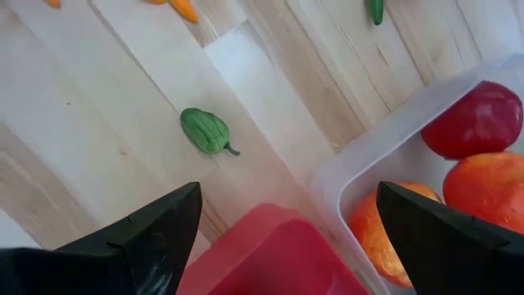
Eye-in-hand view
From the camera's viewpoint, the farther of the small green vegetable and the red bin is the red bin.
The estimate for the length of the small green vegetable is 5.0 cm.
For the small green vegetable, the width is 2.7 cm.
